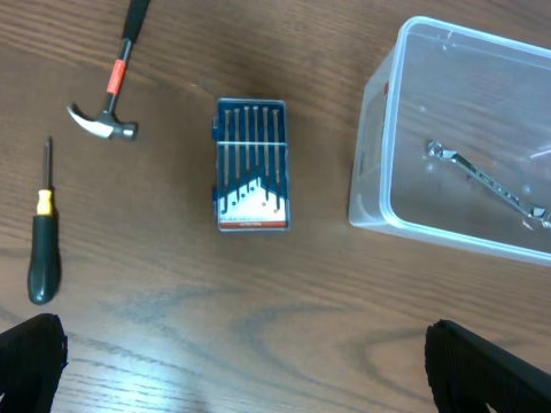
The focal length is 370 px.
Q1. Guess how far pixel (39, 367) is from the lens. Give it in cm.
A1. Approximately 8.1 centimeters.

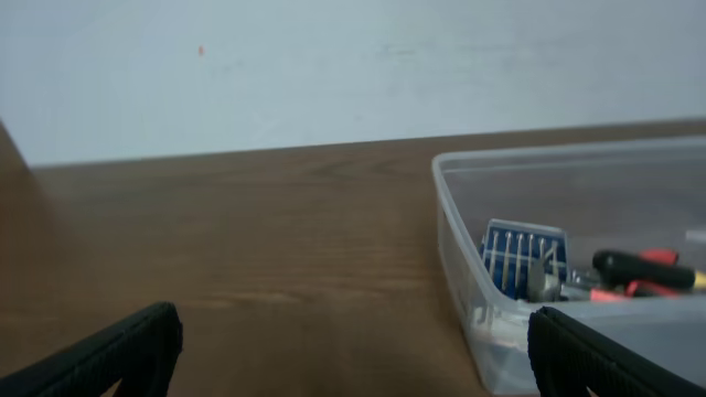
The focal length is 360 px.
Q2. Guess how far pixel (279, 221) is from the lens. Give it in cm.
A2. Approximately 42.9 centimeters.

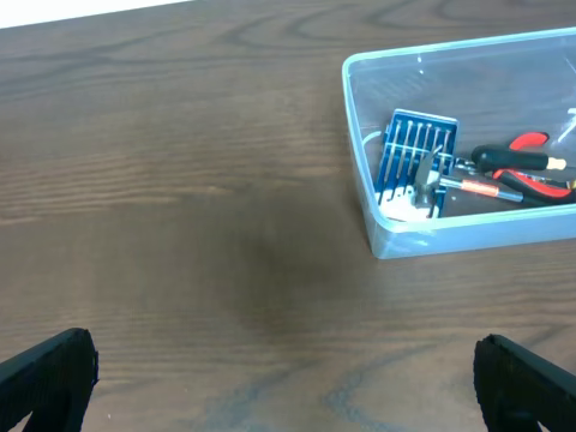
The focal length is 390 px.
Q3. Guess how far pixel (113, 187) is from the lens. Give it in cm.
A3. Approximately 43.7 centimeters.

